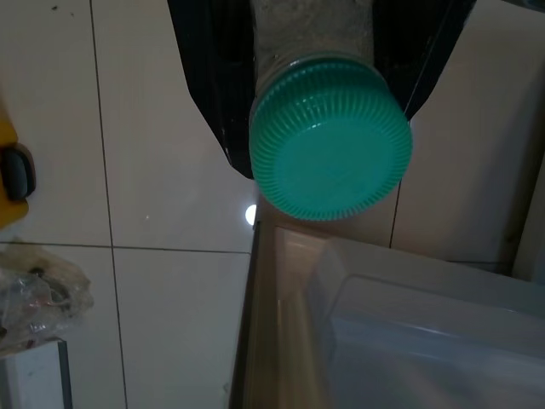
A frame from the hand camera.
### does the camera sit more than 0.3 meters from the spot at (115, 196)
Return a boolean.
True

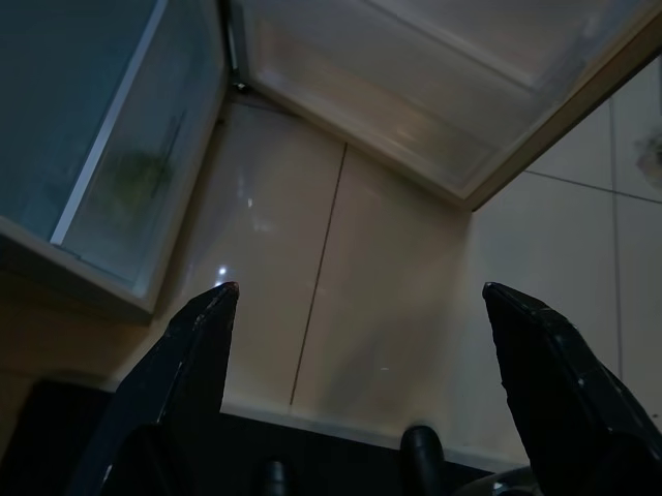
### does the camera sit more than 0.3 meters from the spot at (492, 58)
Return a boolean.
True

